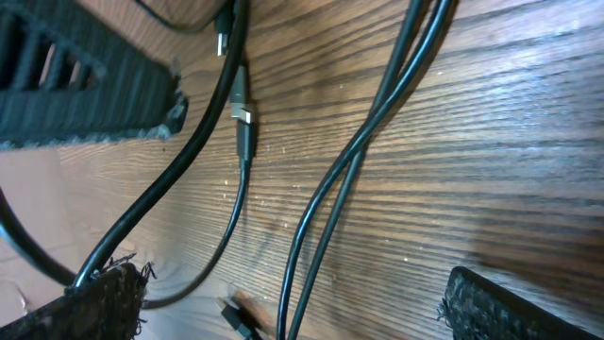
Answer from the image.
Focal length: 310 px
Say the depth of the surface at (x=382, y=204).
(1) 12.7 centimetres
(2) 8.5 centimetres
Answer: 1
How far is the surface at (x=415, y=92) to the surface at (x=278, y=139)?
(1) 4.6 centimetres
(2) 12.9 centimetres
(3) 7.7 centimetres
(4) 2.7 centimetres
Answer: 3
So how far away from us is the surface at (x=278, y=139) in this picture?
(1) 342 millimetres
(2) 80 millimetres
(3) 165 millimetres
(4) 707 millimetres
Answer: 3
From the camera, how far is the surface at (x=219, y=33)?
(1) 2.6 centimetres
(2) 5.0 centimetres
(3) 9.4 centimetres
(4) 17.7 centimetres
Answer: 4
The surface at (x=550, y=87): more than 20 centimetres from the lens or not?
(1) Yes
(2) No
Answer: 2
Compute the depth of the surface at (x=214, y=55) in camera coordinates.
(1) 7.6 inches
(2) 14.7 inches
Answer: 1
